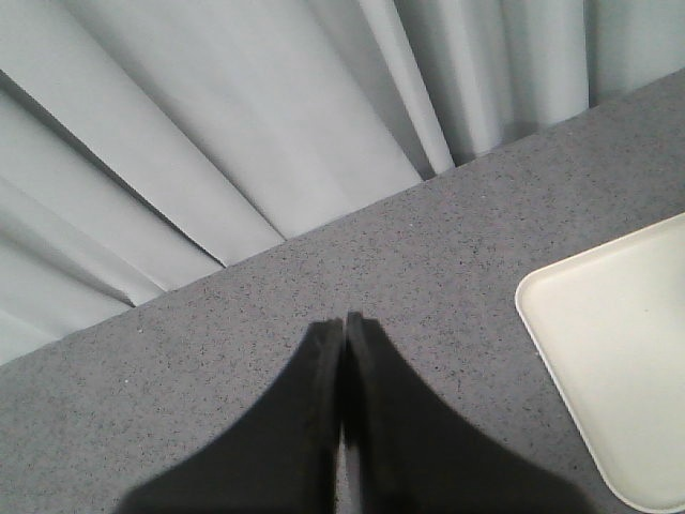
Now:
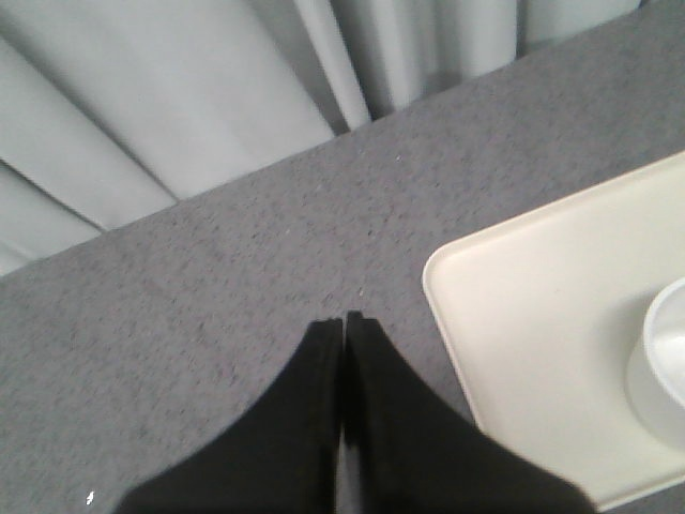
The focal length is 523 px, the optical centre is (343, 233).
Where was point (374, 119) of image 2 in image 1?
[457, 165]
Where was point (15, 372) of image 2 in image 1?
[152, 385]
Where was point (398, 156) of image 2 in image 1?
[484, 196]
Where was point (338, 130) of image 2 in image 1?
[426, 175]
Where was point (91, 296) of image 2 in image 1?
[215, 320]
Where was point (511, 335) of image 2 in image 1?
[602, 351]
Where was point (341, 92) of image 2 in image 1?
[431, 141]
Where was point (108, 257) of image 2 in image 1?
[228, 288]
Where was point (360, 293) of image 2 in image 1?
[455, 315]
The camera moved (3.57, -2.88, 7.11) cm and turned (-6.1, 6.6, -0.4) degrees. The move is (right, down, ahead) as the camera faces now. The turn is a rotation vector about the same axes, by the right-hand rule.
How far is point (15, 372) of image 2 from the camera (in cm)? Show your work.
Match in image 1: (152, 385)
Lens distortion: small
Without the rotation = (152, 385) rotated by (6.1, -6.6, 0.4) degrees = (85, 331)
Shift in x = 85 - 15 = 70 px
Pixels from centre = 85 - 343 = -258 px
Depth = (focal length * move right - pixels from centre * move ahead) / shift = (523 * 3.57 - (-258) * 7.11) / 70 = (1867.11 - (-1834.38)) / 70 = 3701.49 / 70 = 52.9 cm
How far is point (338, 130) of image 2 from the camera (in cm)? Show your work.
Match in image 1: (426, 175)
Lens distortion: small
Without the rotation = (426, 175) rotated by (6.1, -6.6, 0.4) degrees = (367, 119)
Shift in x = 367 - 338 = 29 px
Pixels from centre = 367 - 343 = 24 px
Depth = (focal length * move right - pixels from centre * move ahead) / shift = (523 * 3.57 - 24 * 7.11) / 29 = (1867.11 - 170.64) / 29 = 1696.47 / 29 = 58.5 cm
